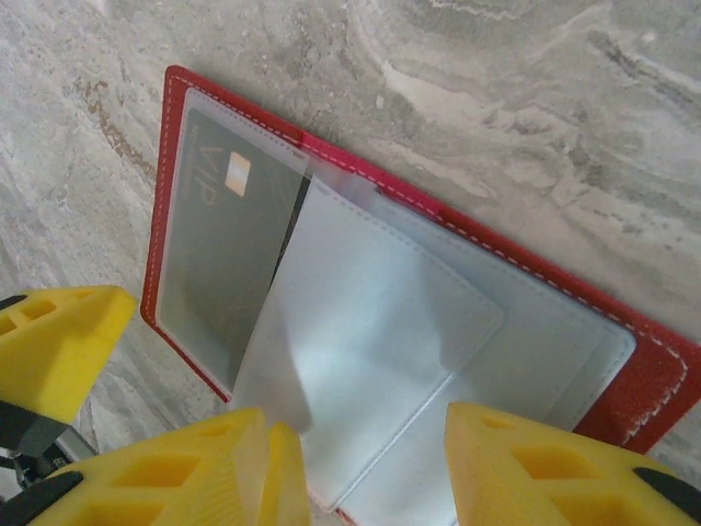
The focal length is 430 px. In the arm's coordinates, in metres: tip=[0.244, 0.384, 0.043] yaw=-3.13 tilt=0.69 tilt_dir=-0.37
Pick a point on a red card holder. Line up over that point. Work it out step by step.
Red card holder: at (655, 388)
Where the gripper would land: (404, 389)
Offset right in the image ≈ 0.051 m
Offset up in the image ≈ 0.013 m
Image right, in the arm's axes = (cos(yaw), sin(yaw)) = (cos(-3.13), sin(-3.13)) = (-1.000, -0.012)
Image up, in the arm's axes = (-sin(yaw), cos(yaw)) = (0.012, -1.000)
Move = offset right × image right + offset up × image up = 0.051 × (-1.000, -0.012) + 0.013 × (0.012, -1.000) = (-0.051, -0.014) m
Target = tip + move = (0.244, 0.384) + (-0.051, -0.014) = (0.193, 0.370) m
Distance to move = √((-0.051)² + (-0.014)²) = 0.053 m
Already lined up (within 0.02 m)? 0.053 ≥ 0.02, so no
